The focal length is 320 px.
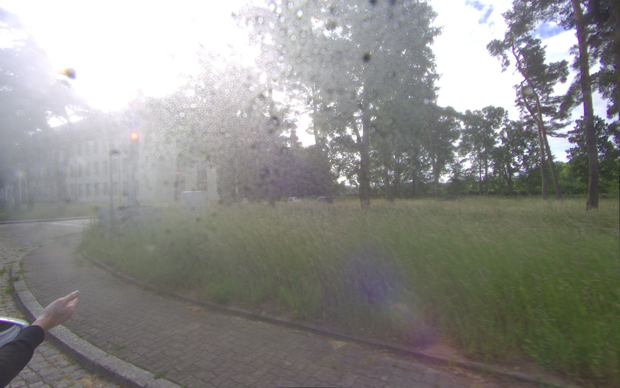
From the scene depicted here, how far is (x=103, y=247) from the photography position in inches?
297

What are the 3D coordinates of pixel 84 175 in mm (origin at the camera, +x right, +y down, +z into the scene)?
(-41468, -4370, 58129)

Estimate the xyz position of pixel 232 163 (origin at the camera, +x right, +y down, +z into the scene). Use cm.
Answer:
(-627, -282, 2557)

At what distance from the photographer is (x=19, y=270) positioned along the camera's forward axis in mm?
6345

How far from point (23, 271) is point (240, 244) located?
473 cm

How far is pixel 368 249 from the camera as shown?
4575 mm

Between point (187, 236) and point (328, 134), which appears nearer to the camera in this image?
point (187, 236)

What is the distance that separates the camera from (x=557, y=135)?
1764 inches

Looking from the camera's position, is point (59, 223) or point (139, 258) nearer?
point (139, 258)

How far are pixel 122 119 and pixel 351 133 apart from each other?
12.6 meters

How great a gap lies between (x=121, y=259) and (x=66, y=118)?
24.9m

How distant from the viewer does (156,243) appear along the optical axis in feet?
20.7

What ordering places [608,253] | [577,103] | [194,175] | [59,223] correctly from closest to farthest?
[608,253] → [577,103] → [59,223] → [194,175]

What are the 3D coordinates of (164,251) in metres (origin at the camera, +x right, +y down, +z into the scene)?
(-2.68, 0.90, 5.82)

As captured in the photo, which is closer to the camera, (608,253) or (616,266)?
(616,266)

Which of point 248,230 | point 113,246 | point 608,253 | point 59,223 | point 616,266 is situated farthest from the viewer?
point 59,223

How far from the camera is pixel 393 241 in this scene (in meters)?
4.06

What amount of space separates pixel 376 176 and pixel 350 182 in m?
29.9

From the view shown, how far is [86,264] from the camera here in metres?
6.89

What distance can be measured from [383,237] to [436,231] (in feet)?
2.86

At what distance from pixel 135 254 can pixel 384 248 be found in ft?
16.8

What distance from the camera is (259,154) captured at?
28.4m

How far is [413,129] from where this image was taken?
715 inches
